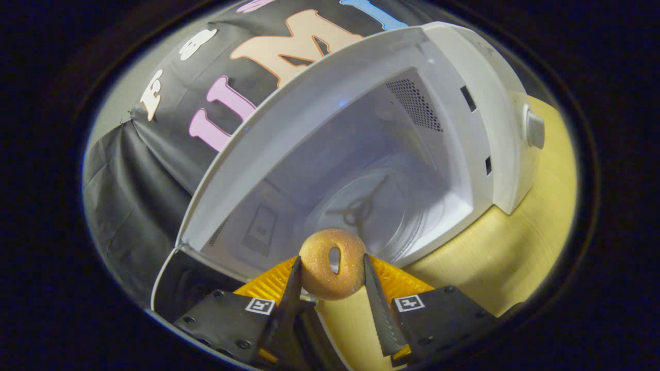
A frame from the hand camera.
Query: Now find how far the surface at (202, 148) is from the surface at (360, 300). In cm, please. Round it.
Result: 71 cm.
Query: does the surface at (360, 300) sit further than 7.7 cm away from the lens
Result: Yes.
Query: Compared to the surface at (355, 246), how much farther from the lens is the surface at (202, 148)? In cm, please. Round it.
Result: 35 cm.
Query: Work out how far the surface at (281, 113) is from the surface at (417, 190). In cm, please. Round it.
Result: 21 cm.
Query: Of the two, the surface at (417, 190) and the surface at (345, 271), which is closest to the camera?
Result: The surface at (345, 271).
